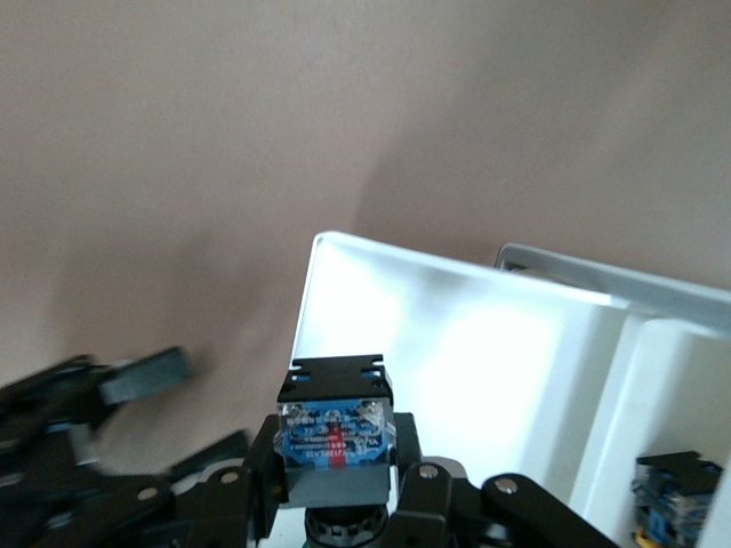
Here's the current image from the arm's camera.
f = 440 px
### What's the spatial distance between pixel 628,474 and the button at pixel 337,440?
~177 millimeters.

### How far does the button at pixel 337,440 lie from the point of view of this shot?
~122 millimeters.

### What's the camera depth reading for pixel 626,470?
~218 millimeters.

